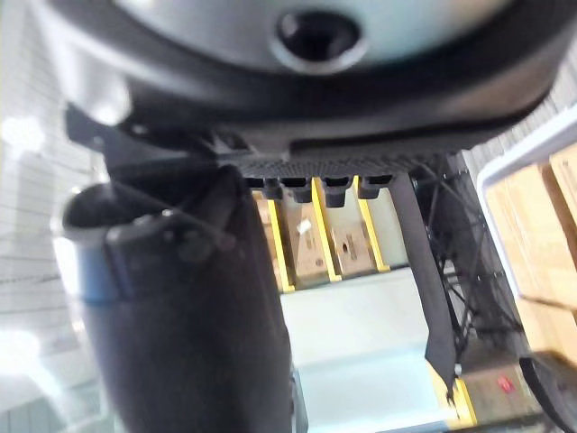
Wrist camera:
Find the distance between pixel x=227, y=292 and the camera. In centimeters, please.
6.1 centimeters
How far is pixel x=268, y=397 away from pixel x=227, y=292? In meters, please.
0.037 meters
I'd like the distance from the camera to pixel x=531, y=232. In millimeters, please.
409 millimeters
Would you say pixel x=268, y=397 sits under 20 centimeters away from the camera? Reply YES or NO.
YES
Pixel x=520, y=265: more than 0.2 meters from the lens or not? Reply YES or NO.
YES
